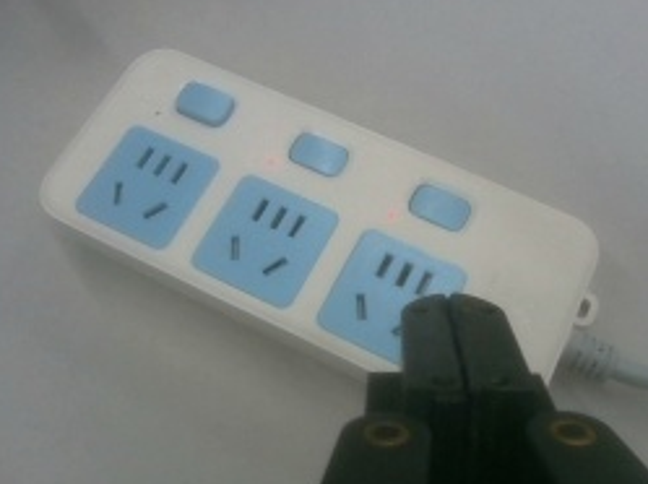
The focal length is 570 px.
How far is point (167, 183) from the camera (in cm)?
17.3
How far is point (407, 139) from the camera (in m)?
0.214
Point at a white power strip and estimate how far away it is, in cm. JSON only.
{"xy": [292, 217], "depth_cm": 17.1}
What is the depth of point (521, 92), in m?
0.220
